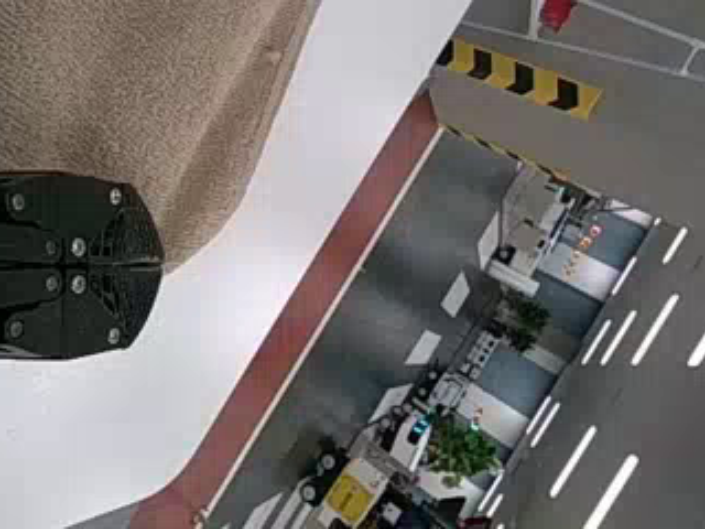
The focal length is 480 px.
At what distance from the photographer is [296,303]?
2.594m

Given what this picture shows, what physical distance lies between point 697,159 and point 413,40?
1.934 metres

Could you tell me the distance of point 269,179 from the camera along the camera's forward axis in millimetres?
338

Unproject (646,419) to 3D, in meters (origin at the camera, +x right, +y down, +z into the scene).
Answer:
(3.454, 1.833, 5.835)

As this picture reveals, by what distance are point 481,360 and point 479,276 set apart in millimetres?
6737

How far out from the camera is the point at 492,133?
2.607m

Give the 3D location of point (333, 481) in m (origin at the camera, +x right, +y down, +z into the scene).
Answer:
(-0.205, 2.277, 5.008)

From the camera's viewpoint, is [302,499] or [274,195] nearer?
[274,195]

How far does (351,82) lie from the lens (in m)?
0.363

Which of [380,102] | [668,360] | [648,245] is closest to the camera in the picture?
[380,102]

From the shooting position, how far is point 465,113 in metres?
2.574

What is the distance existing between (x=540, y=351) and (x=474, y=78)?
1319.4 centimetres

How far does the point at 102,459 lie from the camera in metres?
0.335

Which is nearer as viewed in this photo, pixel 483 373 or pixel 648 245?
pixel 648 245

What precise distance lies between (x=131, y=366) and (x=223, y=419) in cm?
247.0

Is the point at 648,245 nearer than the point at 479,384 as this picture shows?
Yes

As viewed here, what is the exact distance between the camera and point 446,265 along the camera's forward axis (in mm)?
5446

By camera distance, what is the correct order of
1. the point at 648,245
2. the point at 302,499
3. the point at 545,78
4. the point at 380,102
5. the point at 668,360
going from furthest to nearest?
1. the point at 648,245
2. the point at 668,360
3. the point at 302,499
4. the point at 545,78
5. the point at 380,102

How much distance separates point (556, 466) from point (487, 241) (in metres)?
4.362

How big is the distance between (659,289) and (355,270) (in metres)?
7.980

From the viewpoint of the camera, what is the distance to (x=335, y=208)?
1.470 feet

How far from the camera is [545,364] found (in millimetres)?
13933

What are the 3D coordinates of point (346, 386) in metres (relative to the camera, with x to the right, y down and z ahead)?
(-0.061, 1.147, 4.500)
